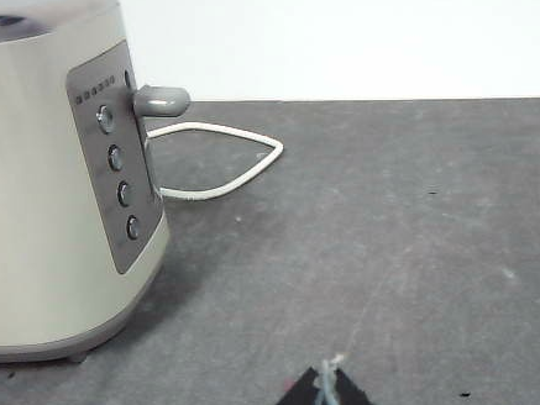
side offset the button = left: 116 millimetres
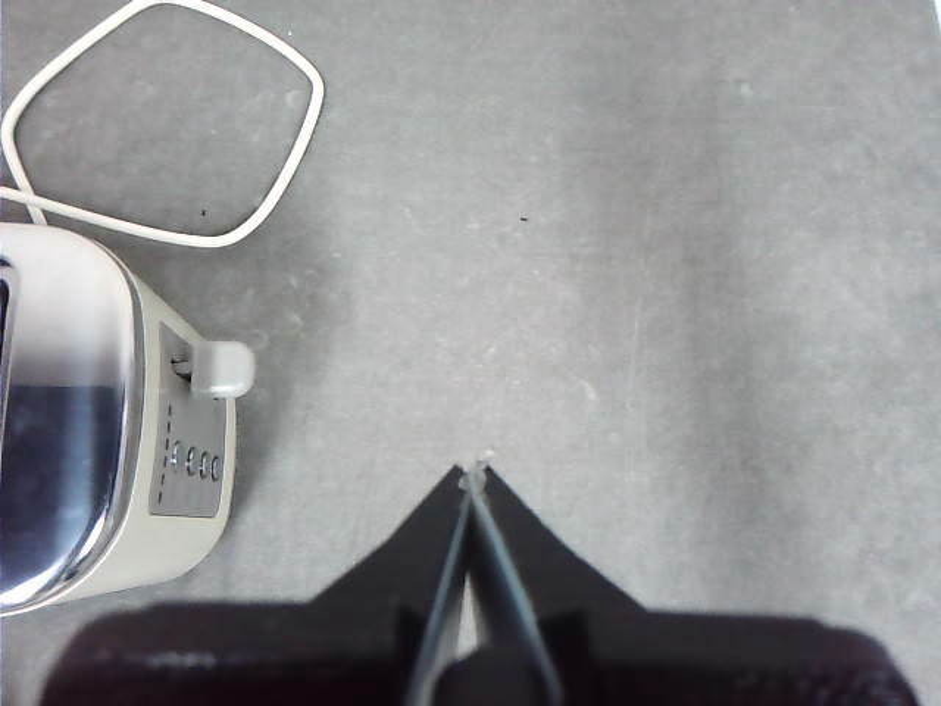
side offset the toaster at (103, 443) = left: 141 millimetres
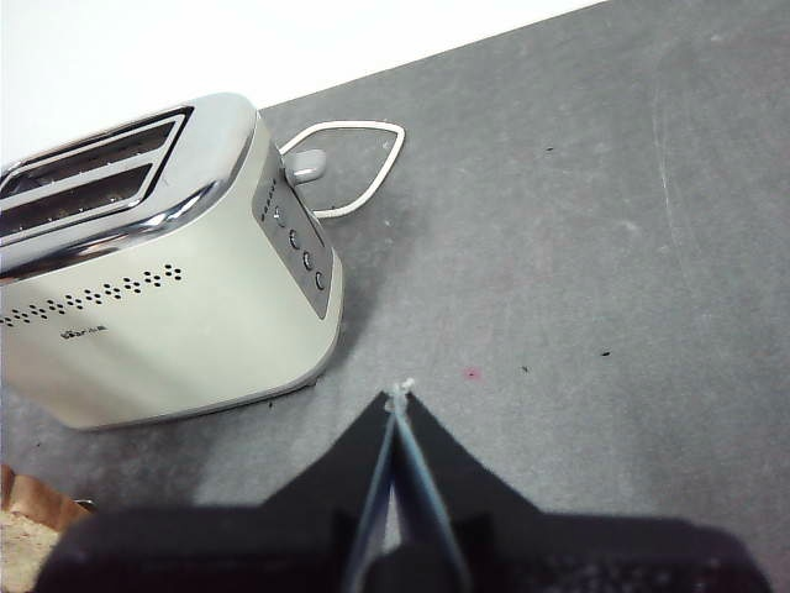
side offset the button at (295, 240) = left: 74 millimetres
